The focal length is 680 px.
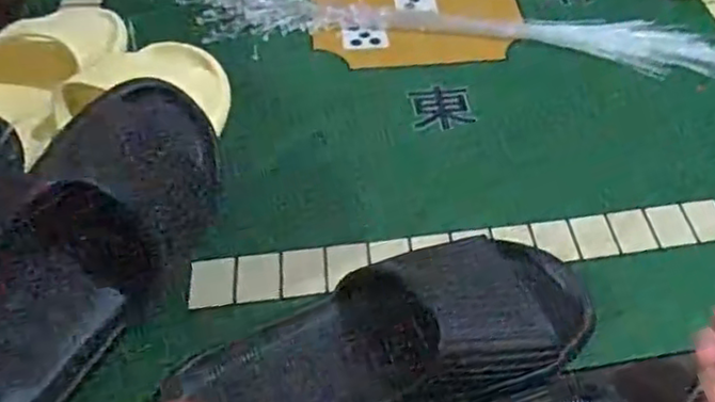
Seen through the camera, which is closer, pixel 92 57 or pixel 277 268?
pixel 277 268

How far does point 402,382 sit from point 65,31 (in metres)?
0.439

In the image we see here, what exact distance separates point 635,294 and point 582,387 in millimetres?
87

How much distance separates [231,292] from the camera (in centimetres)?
49.9

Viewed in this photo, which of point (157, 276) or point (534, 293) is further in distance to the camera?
point (157, 276)

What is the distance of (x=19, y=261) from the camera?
0.455 meters

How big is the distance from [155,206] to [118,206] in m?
0.023

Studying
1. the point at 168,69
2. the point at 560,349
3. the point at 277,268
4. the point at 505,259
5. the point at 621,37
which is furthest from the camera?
the point at 621,37

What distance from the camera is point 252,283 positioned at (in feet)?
1.661

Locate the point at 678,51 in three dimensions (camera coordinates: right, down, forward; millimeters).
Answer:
(319, -148, 629)

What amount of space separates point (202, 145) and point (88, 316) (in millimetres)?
141

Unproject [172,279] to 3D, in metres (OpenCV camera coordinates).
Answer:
(-0.122, 0.053, 0.492)

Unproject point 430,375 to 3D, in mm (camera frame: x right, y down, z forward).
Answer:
(47, 110, 433)

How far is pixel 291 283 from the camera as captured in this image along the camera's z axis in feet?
1.656

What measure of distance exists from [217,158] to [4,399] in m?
0.202

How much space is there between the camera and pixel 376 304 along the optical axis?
45.8cm

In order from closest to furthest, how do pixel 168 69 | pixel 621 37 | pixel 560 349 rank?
pixel 560 349 < pixel 168 69 < pixel 621 37

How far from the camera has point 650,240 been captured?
495mm

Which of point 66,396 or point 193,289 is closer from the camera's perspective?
point 66,396

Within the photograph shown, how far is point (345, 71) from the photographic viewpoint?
2.133 ft

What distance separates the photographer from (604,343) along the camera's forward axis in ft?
1.378

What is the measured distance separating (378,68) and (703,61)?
319mm

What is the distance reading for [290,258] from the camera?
51.6 cm
